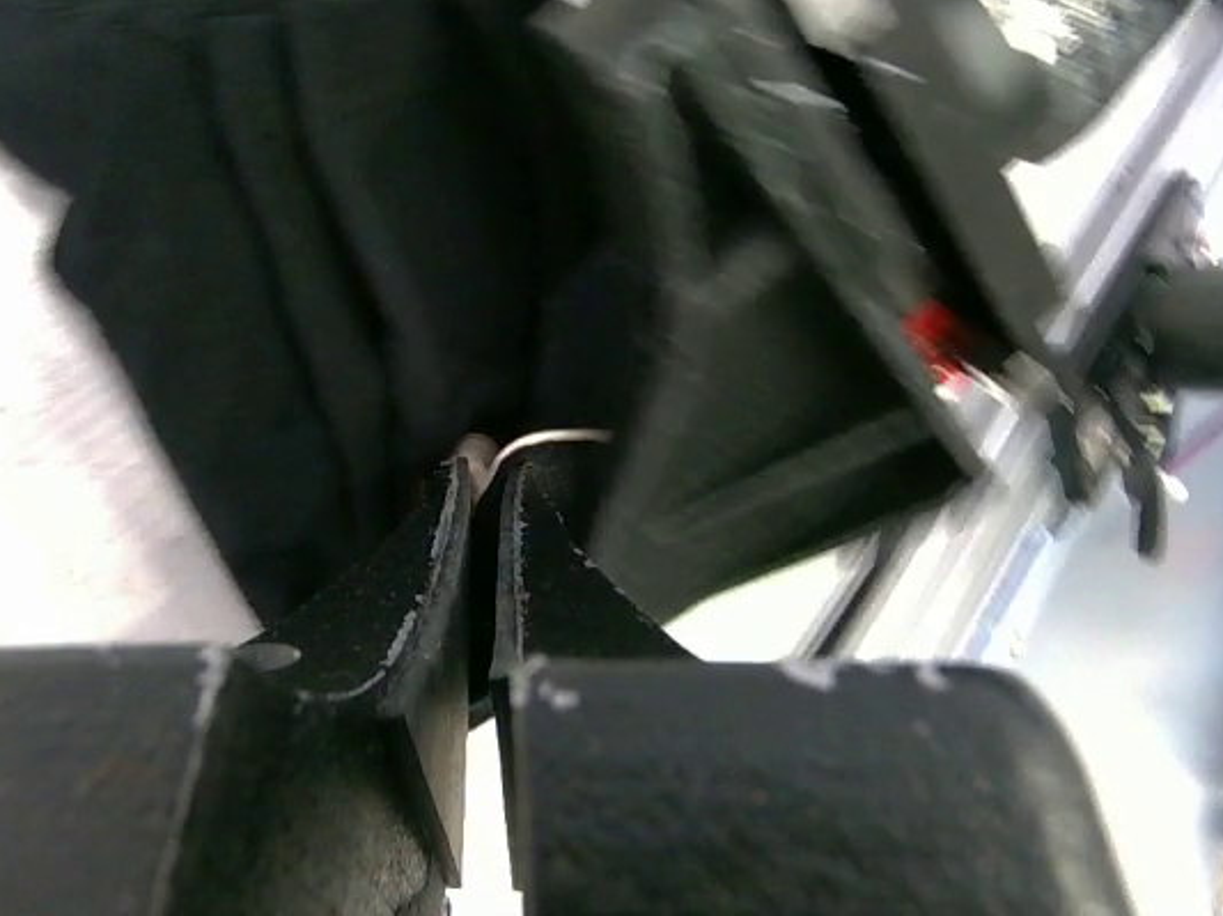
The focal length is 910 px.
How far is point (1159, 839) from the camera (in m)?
0.536
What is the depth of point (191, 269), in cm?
14.8
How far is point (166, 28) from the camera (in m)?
0.142
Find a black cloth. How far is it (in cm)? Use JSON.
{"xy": [299, 249], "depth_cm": 15.5}
